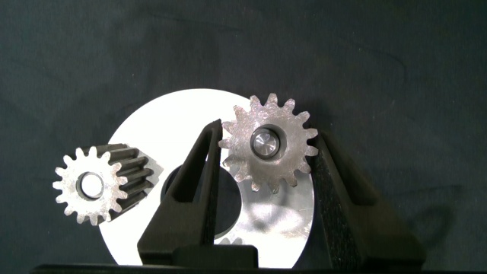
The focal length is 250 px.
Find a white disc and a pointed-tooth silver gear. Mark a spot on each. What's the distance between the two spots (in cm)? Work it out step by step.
White disc: at (175, 114), depth: about 14.9 cm
Pointed-tooth silver gear: at (268, 164), depth: about 10.3 cm
Difference in the image plane: about 5.7 cm
Depth difference = 14.9 - 10.3 = 4.6 cm
Distance = sqrt(difference in the image plane^2 + depth difference^2) = sqrt(5.7^2 + 4.6^2) = 7.3 cm
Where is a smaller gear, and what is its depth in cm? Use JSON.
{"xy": [90, 185], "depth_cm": 12.8}
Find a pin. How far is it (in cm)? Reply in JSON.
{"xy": [265, 142], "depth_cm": 11.2}
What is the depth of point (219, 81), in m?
0.157
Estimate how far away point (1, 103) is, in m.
0.168
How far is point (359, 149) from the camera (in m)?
0.154
